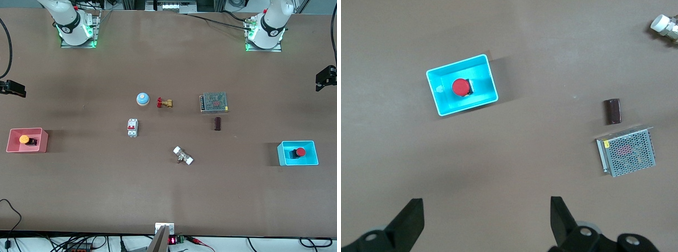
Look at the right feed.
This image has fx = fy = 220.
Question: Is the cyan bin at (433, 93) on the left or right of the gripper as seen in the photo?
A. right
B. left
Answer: B.

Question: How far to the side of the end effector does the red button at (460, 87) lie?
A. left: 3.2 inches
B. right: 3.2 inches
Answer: A.

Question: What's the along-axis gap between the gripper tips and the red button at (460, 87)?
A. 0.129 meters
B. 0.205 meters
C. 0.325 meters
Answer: C.

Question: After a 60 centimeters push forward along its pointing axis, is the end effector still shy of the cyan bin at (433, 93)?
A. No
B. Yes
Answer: A.

